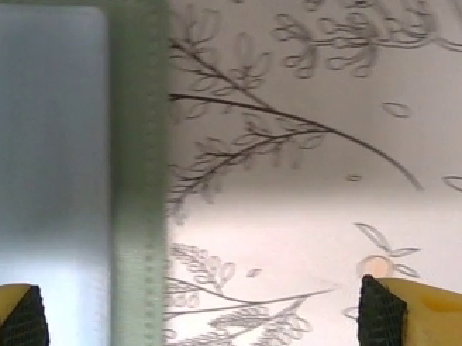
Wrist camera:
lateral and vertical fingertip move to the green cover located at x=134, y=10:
left: 1 cm, up: 4 cm
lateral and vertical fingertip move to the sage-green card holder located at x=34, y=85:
left: 4 cm, up: 2 cm
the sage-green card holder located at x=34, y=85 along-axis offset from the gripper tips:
4 cm
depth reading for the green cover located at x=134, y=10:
12 cm
